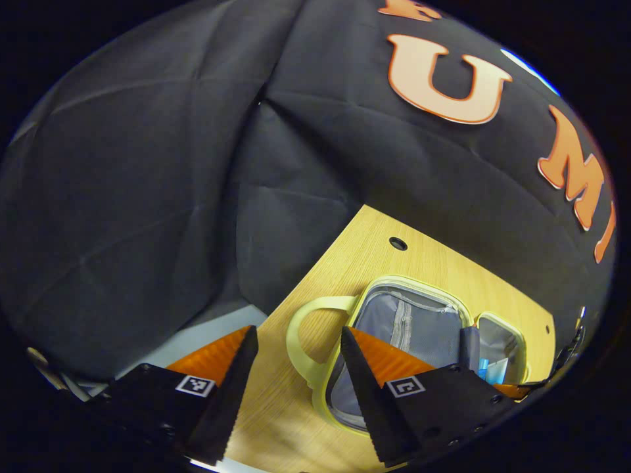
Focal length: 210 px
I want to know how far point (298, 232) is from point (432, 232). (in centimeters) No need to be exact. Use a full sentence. Measured point to point, point (298, 232) and point (432, 232) are 49 centimeters apart.
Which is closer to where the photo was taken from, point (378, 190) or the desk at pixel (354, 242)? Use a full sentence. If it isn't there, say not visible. Of the desk at pixel (354, 242) and point (378, 190), the one nearer the lens is the desk at pixel (354, 242).
